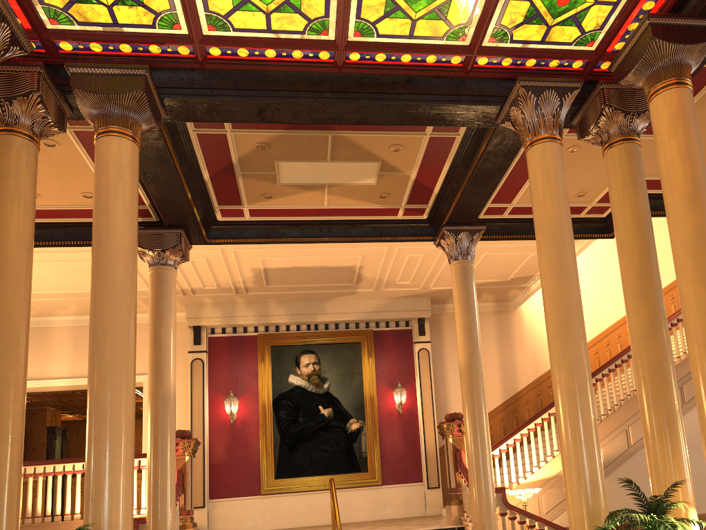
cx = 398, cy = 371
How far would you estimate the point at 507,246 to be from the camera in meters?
10.9

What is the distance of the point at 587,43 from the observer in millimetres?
5691

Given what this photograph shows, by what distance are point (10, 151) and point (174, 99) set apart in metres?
1.45

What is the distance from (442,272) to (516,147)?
517cm

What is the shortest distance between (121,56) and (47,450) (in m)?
11.8

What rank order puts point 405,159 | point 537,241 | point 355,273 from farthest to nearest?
point 355,273 → point 405,159 → point 537,241

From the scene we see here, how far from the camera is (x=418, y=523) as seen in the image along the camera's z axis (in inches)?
416

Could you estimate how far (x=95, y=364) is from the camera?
473 centimetres

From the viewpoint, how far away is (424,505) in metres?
12.9

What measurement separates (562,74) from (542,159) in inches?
42.1

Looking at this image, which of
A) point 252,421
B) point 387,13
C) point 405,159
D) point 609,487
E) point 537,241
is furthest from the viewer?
point 252,421

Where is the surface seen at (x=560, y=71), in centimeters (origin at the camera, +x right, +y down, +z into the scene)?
(157, -302, 604)

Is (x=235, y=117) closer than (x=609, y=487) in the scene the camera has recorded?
Yes

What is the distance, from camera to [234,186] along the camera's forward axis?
307 inches

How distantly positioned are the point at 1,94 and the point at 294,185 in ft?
11.7

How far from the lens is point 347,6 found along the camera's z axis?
195 inches

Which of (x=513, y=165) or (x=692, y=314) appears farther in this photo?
(x=513, y=165)

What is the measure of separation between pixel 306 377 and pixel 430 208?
5.49 metres

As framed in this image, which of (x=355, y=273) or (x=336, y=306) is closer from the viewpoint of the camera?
(x=355, y=273)

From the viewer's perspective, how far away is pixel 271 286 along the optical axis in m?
11.9

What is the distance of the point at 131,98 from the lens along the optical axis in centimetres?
512

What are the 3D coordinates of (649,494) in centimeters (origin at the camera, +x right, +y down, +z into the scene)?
(420, 205, 1004)

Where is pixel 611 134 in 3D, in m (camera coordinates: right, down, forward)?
(2.06, -2.35, 5.94)
